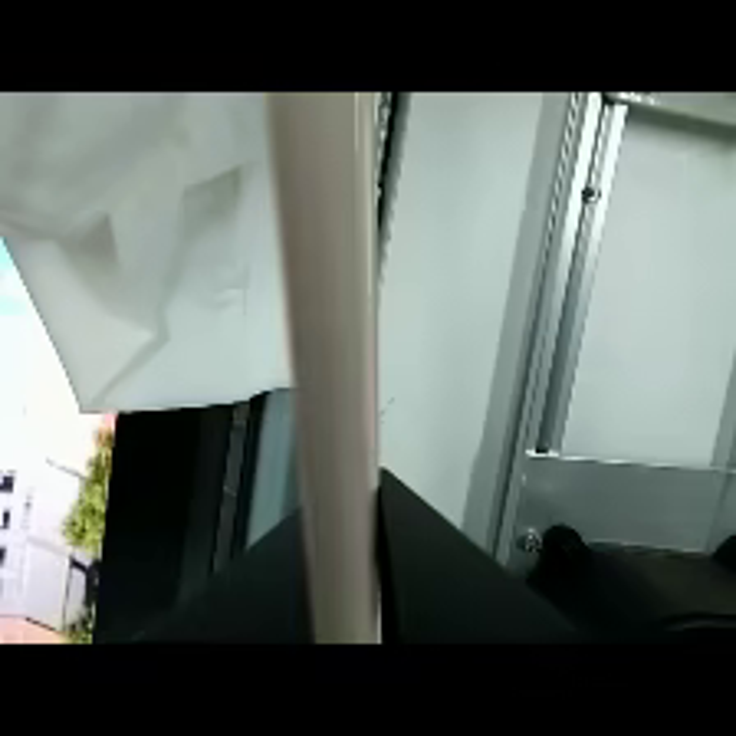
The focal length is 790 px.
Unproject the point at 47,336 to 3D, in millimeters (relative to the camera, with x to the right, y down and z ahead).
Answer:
(-115, -17, 306)

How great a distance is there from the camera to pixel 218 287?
0.317 metres

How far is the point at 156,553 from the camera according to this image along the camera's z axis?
34.0cm

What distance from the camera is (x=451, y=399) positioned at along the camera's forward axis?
35.5cm

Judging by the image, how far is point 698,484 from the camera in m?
0.378

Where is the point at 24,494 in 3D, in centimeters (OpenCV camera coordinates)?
(-12.9, 4.6, 31.9)

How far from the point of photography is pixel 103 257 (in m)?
0.301

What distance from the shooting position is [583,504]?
1.188ft

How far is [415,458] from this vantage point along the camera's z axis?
0.357m

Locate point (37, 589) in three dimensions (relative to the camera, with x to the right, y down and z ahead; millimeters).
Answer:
(-128, 88, 330)

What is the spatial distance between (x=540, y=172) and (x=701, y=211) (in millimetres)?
84

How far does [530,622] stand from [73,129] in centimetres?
25.4

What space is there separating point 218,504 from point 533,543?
14.3 centimetres

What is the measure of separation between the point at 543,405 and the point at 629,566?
0.079 m

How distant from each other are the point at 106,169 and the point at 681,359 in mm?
272

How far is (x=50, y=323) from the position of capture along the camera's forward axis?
301 millimetres

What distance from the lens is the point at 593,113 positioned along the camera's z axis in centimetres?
33.9
